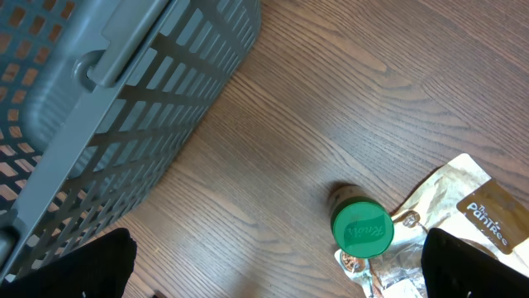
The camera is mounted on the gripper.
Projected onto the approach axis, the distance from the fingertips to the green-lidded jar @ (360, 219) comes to 0.164 m.
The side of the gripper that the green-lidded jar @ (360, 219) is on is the right.
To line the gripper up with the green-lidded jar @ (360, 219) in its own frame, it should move 0.107 m right and 0.130 m down.
